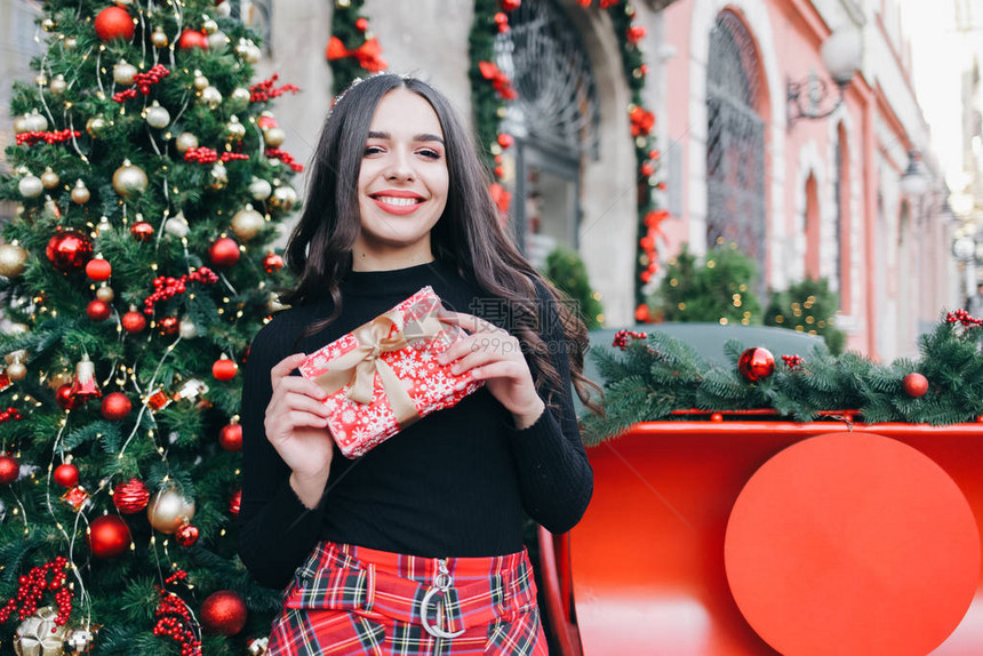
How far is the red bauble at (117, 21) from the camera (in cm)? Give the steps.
Edges: (94, 24), (134, 24)
Real size: about 11.3 cm
Size in pixels = 134 - 94 = 40 px
Focal length: about 730 px
Depth = focal length * real size / size in pixels = 730 * 11.3 / 40 = 206.2 cm
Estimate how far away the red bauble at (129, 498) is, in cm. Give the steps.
Edges: (112, 496), (150, 496)
Real size: about 9.8 cm
Size in pixels = 150 - 112 = 38 px
Depth = focal length * real size / size in pixels = 730 * 9.8 / 38 = 188.3 cm
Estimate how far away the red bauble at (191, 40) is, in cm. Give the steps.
Edges: (179, 40), (208, 40)
Real size: about 8.4 cm
Size in pixels = 208 - 179 = 29 px
Depth = focal length * real size / size in pixels = 730 * 8.4 / 29 = 211.4 cm
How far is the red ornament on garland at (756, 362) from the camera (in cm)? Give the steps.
Edges: (737, 365), (775, 365)
Real size: about 9.2 cm
Size in pixels = 775 - 737 = 38 px
Depth = focal length * real size / size in pixels = 730 * 9.2 / 38 = 176.7 cm
